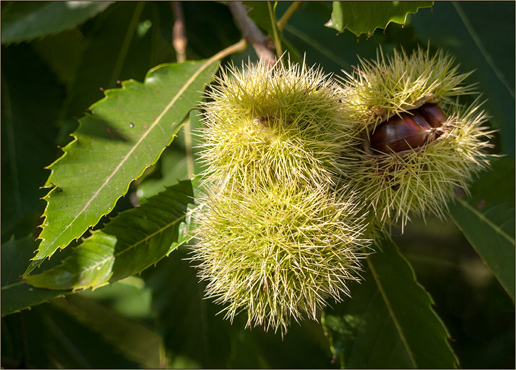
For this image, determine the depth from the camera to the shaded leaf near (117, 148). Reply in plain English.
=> The photo places the shaded leaf near (117, 148) at a depth of 218 millimetres.
